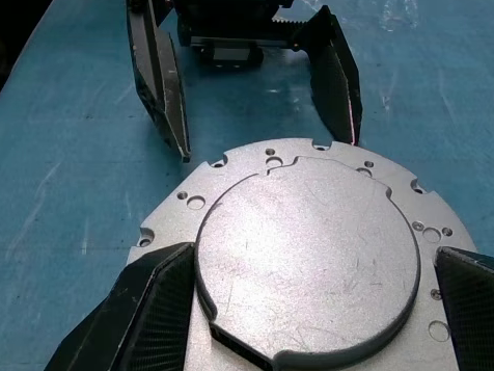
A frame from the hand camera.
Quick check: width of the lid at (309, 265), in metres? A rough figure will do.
0.05 m
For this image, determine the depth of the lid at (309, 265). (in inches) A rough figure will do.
4 in
